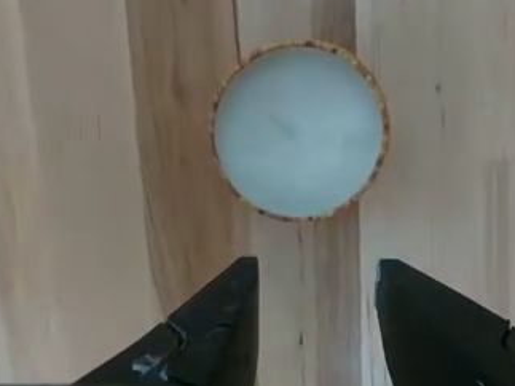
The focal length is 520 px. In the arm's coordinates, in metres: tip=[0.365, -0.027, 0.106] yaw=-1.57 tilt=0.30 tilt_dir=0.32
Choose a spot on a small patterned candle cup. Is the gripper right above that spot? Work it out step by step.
Small patterned candle cup: at (302, 133)
Where the gripper would land: (323, 232)
Offset right in the image ≈ -0.007 m
Offset up in the image ≈ 0.038 m
Image right, in the arm's axes = (cos(yaw), sin(yaw)) = (cos(-1.57), sin(-1.57)) = (0.001, -1.000)
Image up, in the arm's axes = (-sin(yaw), cos(yaw)) = (1.000, 0.001)
Move = offset right × image right + offset up × image up = -0.007 × (0.001, -1.000) + 0.038 × (1.000, 0.001) = (0.038, 0.007) m
Target = tip + move = (0.365, -0.027) + (0.038, 0.007) = (0.403, -0.020) m
Length of the move = √(0.038² + 0.007²) = 0.039 m
Lined up (within 0.02 m)? 0.039 ≥ 0.02, so no
